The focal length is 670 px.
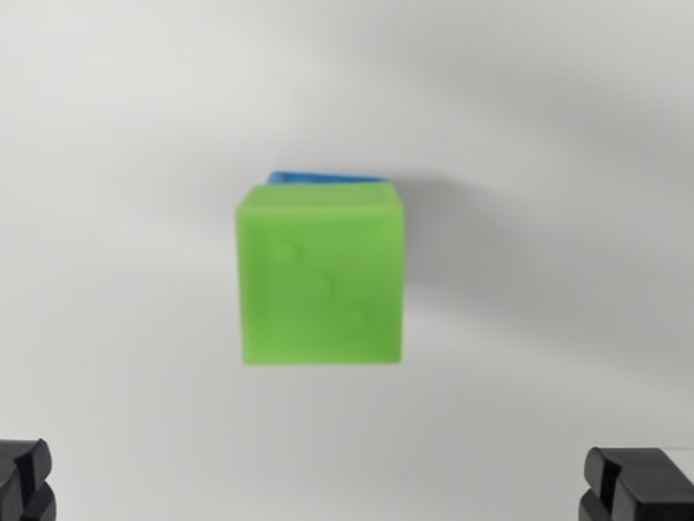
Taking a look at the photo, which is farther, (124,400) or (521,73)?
(124,400)

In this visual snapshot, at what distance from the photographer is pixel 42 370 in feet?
1.093

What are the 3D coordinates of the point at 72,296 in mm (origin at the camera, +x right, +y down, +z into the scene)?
(-134, 18, 324)

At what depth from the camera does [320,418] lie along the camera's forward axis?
34.4 centimetres

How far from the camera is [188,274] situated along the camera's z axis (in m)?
0.322

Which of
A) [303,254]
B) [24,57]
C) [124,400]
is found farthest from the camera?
[124,400]

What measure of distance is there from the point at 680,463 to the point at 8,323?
31.0 cm

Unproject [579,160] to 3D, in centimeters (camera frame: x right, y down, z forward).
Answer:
(10.7, -4.6, 31.4)

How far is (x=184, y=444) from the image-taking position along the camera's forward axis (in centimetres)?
34.5

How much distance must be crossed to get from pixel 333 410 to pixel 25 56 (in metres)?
0.219

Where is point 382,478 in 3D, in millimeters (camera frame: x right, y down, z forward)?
(19, 116, 353)

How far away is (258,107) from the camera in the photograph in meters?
0.304

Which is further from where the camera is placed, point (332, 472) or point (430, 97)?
point (332, 472)

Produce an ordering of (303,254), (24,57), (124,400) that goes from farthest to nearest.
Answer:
1. (124,400)
2. (24,57)
3. (303,254)

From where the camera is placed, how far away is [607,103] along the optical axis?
30.8 centimetres

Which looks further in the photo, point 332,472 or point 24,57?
point 332,472

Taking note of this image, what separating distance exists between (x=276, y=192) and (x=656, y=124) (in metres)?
0.181

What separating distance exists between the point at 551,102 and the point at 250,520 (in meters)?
0.261

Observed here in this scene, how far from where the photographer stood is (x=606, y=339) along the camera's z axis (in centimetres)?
33.6

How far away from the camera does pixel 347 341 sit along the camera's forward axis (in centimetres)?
22.1

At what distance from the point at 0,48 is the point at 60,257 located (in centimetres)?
9.5

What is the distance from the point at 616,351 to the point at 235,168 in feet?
0.681

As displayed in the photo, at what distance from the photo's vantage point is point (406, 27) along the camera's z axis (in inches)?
11.69
